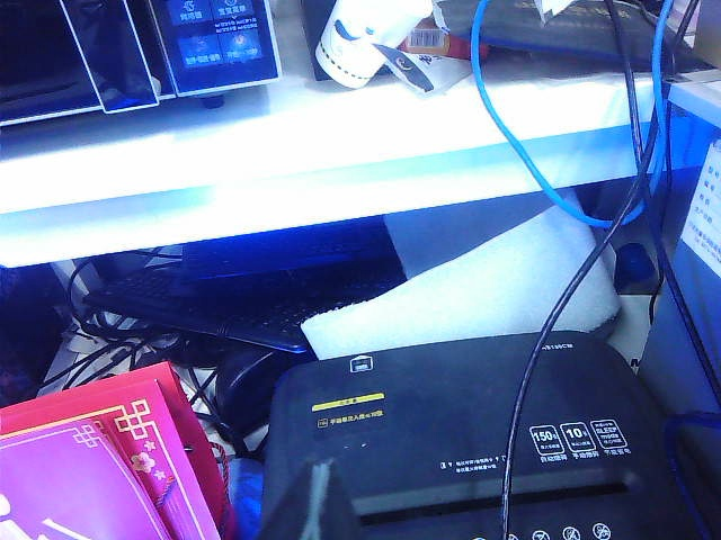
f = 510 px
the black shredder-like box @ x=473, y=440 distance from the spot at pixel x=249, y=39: 14.0 in
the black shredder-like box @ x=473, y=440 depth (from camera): 16.8 in
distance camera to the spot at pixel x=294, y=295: 28.5 in
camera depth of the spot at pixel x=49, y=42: 13.4 in
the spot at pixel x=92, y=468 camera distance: 17.7 in
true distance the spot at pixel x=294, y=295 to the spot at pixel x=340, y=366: 9.5 in
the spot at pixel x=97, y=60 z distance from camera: 12.9 in
